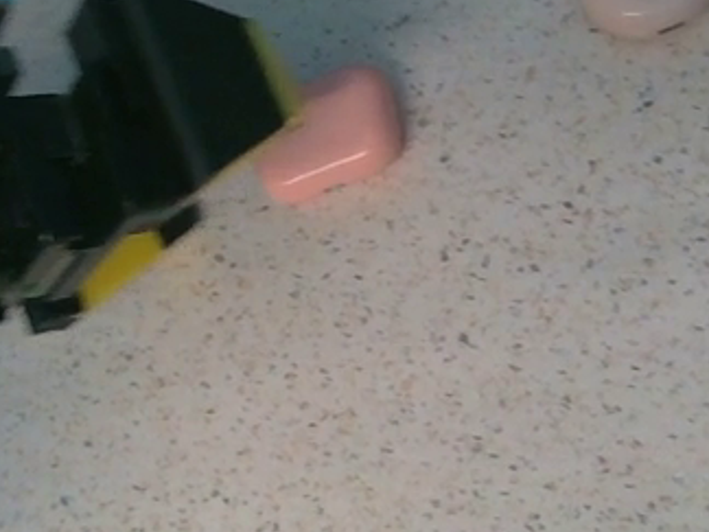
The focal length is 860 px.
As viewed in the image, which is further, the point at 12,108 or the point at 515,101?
the point at 515,101

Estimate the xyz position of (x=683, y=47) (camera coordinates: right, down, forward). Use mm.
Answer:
(112, -75, 286)

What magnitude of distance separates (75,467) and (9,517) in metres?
0.04

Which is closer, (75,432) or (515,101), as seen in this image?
(515,101)

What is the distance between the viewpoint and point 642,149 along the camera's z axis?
0.939 feet

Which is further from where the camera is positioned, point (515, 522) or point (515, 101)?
point (515, 101)

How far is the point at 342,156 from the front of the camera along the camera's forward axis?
31.5cm

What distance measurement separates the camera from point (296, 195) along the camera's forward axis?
0.33 metres

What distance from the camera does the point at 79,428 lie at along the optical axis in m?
0.37

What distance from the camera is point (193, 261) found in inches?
14.22

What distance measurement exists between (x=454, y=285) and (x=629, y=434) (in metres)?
0.08

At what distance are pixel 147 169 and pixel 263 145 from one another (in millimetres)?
35

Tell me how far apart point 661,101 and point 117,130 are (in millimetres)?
177

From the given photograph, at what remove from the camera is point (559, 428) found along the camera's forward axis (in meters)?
0.28

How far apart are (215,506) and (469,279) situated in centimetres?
13.3

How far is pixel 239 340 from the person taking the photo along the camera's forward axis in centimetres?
34.3

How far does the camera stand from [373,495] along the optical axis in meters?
0.31

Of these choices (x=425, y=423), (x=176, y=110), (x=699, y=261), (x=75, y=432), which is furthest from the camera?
(x=75, y=432)

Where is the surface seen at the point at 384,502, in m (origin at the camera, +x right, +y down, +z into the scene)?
(0.011, 0.084, 0.304)

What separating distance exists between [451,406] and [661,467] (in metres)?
0.07

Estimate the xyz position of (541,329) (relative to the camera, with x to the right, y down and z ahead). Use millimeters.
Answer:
(64, 22, 290)

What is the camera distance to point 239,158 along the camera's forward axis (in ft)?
0.78

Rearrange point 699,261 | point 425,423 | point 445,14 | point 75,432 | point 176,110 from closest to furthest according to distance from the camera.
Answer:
point 176,110, point 699,261, point 425,423, point 445,14, point 75,432
